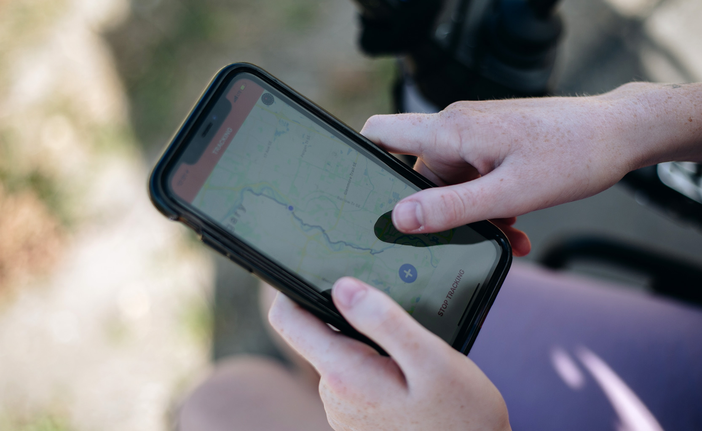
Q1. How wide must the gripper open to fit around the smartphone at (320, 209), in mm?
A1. 76 mm

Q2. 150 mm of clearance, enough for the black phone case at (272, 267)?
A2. yep

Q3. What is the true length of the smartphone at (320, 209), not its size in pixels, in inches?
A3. 6.1 in

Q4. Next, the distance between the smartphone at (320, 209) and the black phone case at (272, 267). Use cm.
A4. 3.3 cm

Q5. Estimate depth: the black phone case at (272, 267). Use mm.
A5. 189 mm

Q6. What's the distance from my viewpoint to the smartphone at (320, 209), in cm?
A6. 20.0 cm

